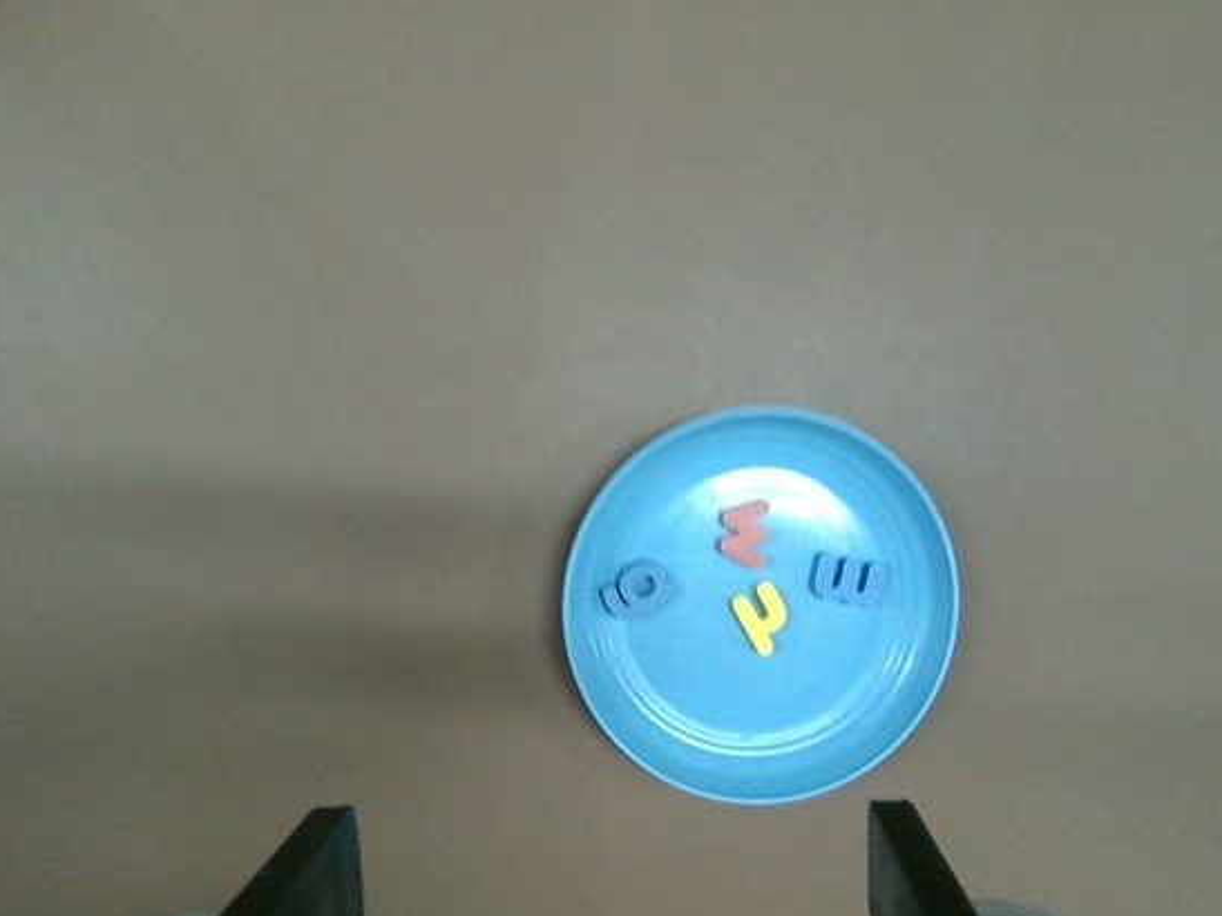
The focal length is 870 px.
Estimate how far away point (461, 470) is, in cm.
43.4
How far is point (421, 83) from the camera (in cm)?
42.0
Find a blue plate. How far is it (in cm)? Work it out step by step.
Location: (765, 595)
Endpoints: (620, 745), (901, 464)
Apparent span = sqrt((901 - 620)^2 + (745 - 464)^2) = 397 px
Real span: about 19.7 cm
Depth = focal length * real span / apparent span = 870 * 19.7 / 397 = 43.2 cm
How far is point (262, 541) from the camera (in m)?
0.429
